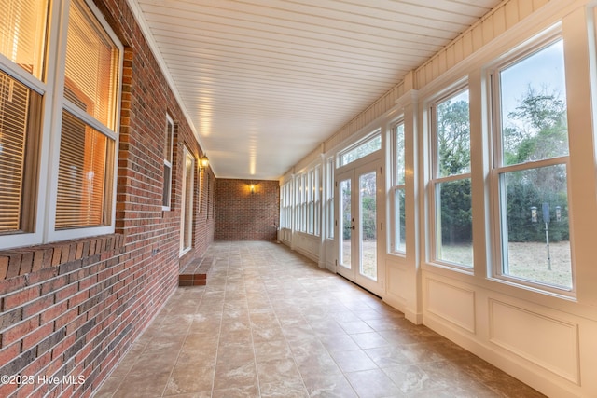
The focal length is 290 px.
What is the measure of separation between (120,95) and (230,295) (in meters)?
2.89

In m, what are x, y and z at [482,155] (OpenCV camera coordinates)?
(1.55, -0.37, 2.41)

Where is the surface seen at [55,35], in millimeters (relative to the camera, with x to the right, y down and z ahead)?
(-1227, -824, 1447)

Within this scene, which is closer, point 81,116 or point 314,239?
point 81,116

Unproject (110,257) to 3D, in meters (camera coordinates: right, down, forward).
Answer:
(-1.34, 0.42, 2.05)

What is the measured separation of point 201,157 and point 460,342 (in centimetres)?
607

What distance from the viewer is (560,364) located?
1832mm

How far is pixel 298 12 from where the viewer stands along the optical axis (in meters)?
2.34

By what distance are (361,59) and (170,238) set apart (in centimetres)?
332

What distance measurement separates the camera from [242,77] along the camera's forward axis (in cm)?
344

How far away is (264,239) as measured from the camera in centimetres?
1271

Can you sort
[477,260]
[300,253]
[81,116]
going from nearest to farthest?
[81,116]
[477,260]
[300,253]

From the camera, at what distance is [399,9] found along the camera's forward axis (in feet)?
7.57

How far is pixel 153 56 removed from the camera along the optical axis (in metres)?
2.87

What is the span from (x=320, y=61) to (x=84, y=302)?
2916 millimetres

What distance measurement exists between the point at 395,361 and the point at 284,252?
6.72m

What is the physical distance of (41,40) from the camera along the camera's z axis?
1.39m

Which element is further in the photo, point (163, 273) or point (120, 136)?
point (163, 273)

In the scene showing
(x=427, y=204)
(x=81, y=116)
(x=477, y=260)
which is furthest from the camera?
(x=427, y=204)

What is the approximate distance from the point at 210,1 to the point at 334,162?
398 cm

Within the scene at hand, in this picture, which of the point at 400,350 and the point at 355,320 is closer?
the point at 400,350

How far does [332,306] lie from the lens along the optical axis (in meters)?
3.68

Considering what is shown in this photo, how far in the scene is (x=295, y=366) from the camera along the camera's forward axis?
2.21 m
